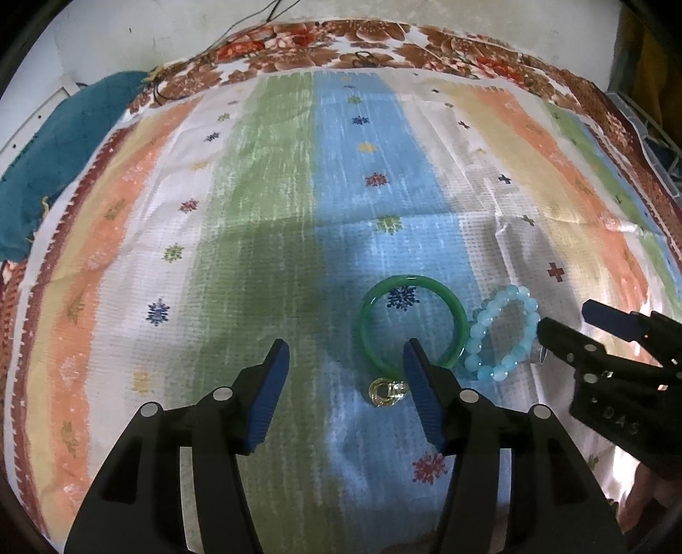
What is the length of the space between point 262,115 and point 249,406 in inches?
13.90

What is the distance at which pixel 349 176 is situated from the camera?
23.0cm

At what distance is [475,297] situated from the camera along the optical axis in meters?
0.172

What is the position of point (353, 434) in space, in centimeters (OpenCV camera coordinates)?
(0.4, 8.9, 13.4)

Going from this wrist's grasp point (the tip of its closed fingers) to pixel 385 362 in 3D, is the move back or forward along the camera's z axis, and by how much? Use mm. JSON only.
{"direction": "forward", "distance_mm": 26}

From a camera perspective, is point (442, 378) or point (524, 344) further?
point (524, 344)

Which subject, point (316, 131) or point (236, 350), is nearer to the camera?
point (236, 350)

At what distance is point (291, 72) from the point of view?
38.1 cm

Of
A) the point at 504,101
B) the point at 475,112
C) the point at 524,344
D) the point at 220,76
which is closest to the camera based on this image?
the point at 524,344

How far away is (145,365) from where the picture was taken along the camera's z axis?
0.472 feet

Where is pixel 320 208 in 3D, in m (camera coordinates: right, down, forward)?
(-0.021, -0.061, 0.213)

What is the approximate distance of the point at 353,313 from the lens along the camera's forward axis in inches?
6.77

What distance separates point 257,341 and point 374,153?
209mm

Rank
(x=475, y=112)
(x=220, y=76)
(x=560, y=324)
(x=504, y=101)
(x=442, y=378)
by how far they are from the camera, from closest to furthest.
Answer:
(x=442, y=378) → (x=560, y=324) → (x=475, y=112) → (x=504, y=101) → (x=220, y=76)

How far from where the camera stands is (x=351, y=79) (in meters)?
0.352

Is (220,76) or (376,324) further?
(220,76)

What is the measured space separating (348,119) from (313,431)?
32.4 cm

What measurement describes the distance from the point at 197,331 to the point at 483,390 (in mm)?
198

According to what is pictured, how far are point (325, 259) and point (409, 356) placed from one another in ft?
0.351

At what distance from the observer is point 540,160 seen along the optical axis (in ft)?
0.852

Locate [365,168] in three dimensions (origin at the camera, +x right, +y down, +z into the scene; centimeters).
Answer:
(1.9, -10.8, 23.5)

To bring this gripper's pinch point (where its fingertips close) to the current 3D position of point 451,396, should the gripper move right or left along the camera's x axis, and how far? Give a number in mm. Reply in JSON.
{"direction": "right", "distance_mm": 34}

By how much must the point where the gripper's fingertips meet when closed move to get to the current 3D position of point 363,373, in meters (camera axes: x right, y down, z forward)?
(0.011, 0.022, 0.023)

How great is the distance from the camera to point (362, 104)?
11.80 inches

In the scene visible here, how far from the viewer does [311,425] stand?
0.136 meters

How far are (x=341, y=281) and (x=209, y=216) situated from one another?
13.9 cm

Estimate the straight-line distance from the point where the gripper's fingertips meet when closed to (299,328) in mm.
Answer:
48
